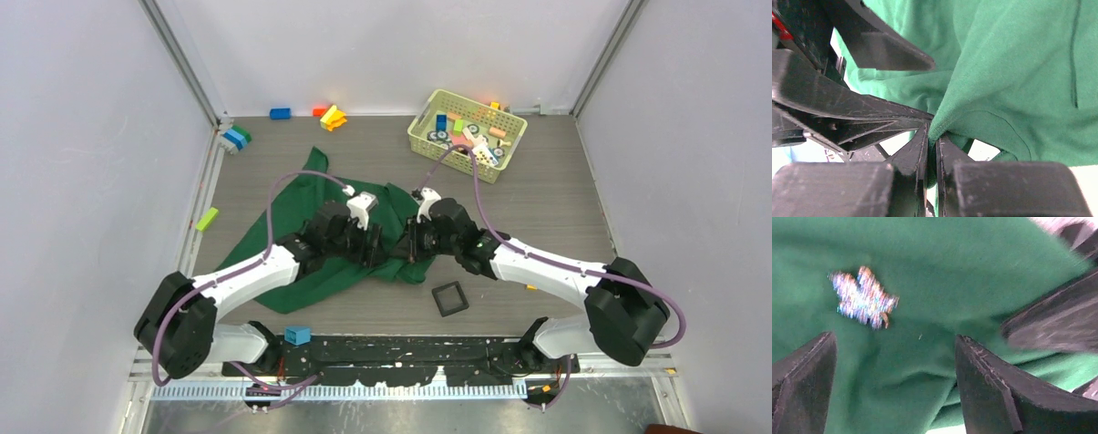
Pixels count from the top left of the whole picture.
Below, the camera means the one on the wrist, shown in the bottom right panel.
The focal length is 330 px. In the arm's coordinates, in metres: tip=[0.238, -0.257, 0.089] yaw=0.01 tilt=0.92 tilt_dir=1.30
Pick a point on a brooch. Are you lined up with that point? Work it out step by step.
Brooch: pixel (863, 299)
Where the gripper would land, going straight down: (862, 329)
Offset right in the image ≈ -0.001 m
Offset up in the image ≈ 0.018 m
Image right, in the arm's axes = (cos(yaw), sin(yaw)) = (cos(0.01), sin(0.01)) = (1.000, 0.010)
Image up, in the arm's axes = (-sin(yaw), cos(yaw)) = (-0.010, 1.000)
Move = offset right · image right + offset up · image up = -0.001 · (1.000, 0.010) + 0.018 · (-0.010, 1.000) = (-0.001, 0.018) m
New position = tip + move = (0.238, -0.257) + (-0.001, 0.018) = (0.237, -0.239) m
Distance to move = √((-0.001)² + 0.018²) = 0.018 m
Lined up (within 0.02 m)? 0.018 < 0.02, so yes
